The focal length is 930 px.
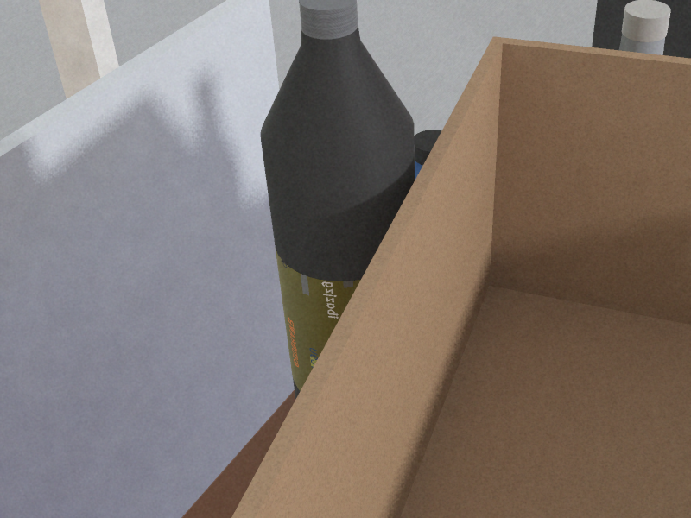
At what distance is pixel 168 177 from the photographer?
3.123 ft

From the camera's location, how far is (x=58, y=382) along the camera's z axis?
905 mm

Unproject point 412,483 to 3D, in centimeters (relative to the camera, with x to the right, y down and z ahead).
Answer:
(4.4, 14.8, 61.3)

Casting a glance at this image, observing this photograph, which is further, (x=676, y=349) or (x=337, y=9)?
(x=676, y=349)

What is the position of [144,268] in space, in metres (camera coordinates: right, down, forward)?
(-0.208, 0.009, 0.964)

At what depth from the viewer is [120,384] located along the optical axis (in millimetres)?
989

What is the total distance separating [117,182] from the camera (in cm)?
88.8

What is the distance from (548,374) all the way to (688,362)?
0.10 metres

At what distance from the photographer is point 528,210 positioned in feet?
2.31

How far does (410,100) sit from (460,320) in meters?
2.21

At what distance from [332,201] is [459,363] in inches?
9.35

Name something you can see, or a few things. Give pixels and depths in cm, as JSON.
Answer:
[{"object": "bottle", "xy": [331, 173], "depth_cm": 49.8}]

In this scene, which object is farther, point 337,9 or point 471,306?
point 471,306

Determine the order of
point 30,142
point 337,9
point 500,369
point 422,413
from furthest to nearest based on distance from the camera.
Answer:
point 30,142 > point 500,369 > point 422,413 > point 337,9

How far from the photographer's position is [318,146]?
1.624 feet

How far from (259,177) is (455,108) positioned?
55.6 centimetres

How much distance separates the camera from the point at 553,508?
59.5 centimetres

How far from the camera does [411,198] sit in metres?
0.49
